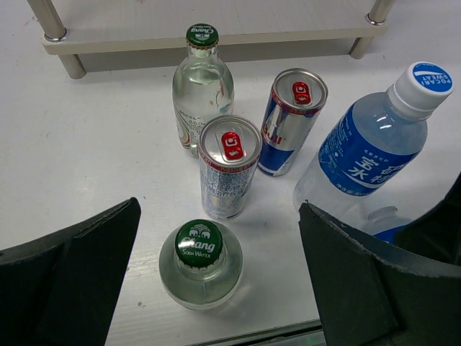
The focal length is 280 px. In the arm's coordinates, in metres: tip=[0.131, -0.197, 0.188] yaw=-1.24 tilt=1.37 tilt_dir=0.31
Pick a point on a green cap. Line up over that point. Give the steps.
Green cap: pixel (199, 238)
Spot straight below the gripper: (216, 218)
Gap right in the picture ≈ -0.009 m
Gap up in the picture ≈ -0.013 m
Picture right, in the arm's axes = (cos(yaw), sin(yaw)) = (cos(-1.24), sin(-1.24)) = (0.325, -0.946)
Picture up, in the arm's axes = (-sin(yaw), cos(yaw)) = (0.946, 0.325)
Move = gap right × picture right + gap up × picture up = -0.009 × (0.325, -0.946) + (-0.013) × (0.946, 0.325) = (-0.015, 0.004) m
Goal = tip + move = (0.131, -0.197) + (-0.015, 0.004) = (0.116, -0.193) m
Distance to move = √((-0.015)² + 0.004²) = 0.016 m
Lined up to begin with (within 0.02 m)? 0.016 < 0.02, so yes
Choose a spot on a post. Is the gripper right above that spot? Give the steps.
Post: pixel (378, 14)
Spot straight below the gripper: (216, 218)
Gap right in the picture ≈ 0.230 m
Gap up in the picture ≈ 0.351 m
Picture right, in the arm's axes = (cos(yaw), sin(yaw)) = (cos(-1.24), sin(-1.24)) = (0.325, -0.946)
Picture up, in the arm's axes = (-sin(yaw), cos(yaw)) = (0.946, 0.325)
Move = gap right × picture right + gap up × picture up = 0.230 × (0.325, -0.946) + 0.351 × (0.946, 0.325) = (0.407, -0.104) m
Goal = tip + move = (0.131, -0.197) + (0.407, -0.104) = (0.538, -0.301) m
Distance to move = √(0.407² + (-0.104)²) = 0.420 m
Lined up (within 0.02 m)? 0.420 ≥ 0.02, so no
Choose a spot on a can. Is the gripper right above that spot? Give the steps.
Can: pixel (298, 95)
Spot straight below the gripper: (216, 218)
Gap right in the picture ≈ 0.072 m
Gap up in the picture ≈ 0.132 m
Picture right, in the arm's axes = (cos(yaw), sin(yaw)) = (cos(-1.24), sin(-1.24)) = (0.325, -0.946)
Picture up, in the arm's axes = (-sin(yaw), cos(yaw)) = (0.946, 0.325)
Move = gap right × picture right + gap up × picture up = 0.072 × (0.325, -0.946) + 0.132 × (0.946, 0.325) = (0.148, -0.025) m
Goal = tip + move = (0.131, -0.197) + (0.148, -0.025) = (0.279, -0.222) m
Distance to move = √(0.148² + (-0.025)²) = 0.150 m
Lined up (within 0.02 m)? 0.150 ≥ 0.02, so no
